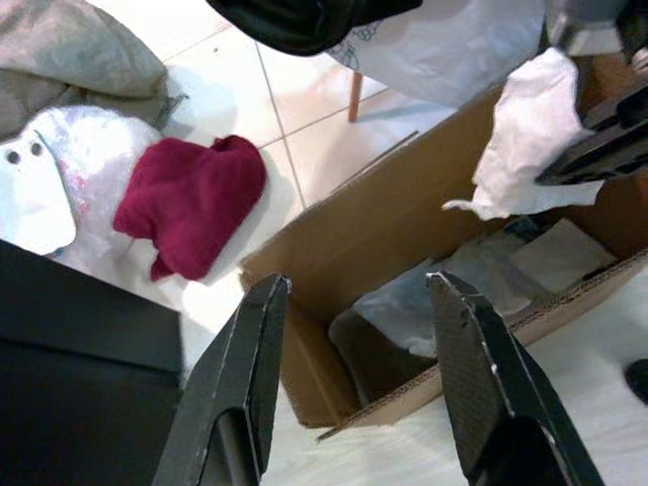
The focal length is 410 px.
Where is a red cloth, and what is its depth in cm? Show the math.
Position in the image: (192, 192)
Endpoints: (135, 165), (233, 232)
Apparent size = √((233 − 135)² + (232 − 165)²) = 119 px
Real size ≈ 23.7 cm
Depth = focal length × real size / apparent size = 410 × 23.7 / 119 = 81.7 cm
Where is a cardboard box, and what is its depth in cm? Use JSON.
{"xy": [356, 240], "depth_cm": 47.3}
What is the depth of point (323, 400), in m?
0.403
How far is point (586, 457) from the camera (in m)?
0.064
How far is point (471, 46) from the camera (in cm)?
60.3
